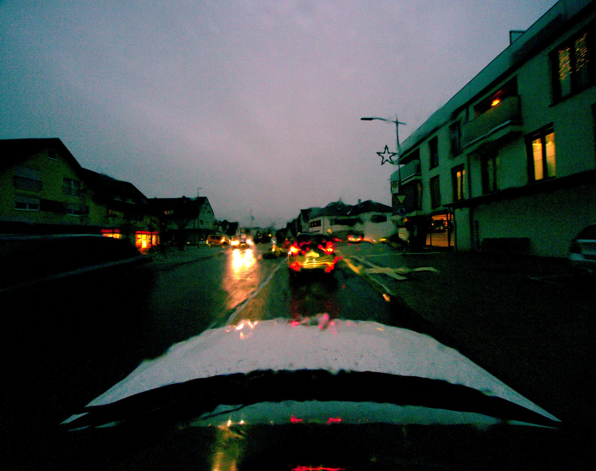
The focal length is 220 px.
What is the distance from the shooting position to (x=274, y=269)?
9869mm

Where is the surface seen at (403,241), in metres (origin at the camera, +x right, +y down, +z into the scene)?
(10.53, 0.73, 23.11)

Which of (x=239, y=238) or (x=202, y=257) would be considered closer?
(x=202, y=257)

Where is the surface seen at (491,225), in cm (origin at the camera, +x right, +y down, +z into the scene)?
(1090, -47, 1282)

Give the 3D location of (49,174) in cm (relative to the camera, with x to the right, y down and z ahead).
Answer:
(-2668, -620, 2353)

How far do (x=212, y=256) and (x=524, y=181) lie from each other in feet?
60.7

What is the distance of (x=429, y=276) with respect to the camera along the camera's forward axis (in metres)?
6.84

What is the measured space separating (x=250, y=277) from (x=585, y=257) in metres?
8.83

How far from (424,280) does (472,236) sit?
10.8 metres

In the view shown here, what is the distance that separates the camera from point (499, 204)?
12291mm

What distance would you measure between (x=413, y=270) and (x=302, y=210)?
464cm

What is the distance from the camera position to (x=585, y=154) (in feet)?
28.3

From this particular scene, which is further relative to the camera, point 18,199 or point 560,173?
point 18,199

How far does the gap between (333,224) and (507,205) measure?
48.5 metres

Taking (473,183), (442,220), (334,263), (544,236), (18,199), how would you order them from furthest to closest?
(18,199) > (442,220) > (473,183) > (544,236) > (334,263)

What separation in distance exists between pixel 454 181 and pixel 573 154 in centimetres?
691

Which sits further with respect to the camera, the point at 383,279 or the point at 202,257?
the point at 202,257

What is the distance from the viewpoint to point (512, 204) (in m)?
11.5

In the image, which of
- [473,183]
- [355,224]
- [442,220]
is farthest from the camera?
[355,224]

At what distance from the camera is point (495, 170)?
1271 centimetres

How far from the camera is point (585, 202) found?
28.4ft

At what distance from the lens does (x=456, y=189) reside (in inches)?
624

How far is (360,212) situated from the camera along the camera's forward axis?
55.1 m
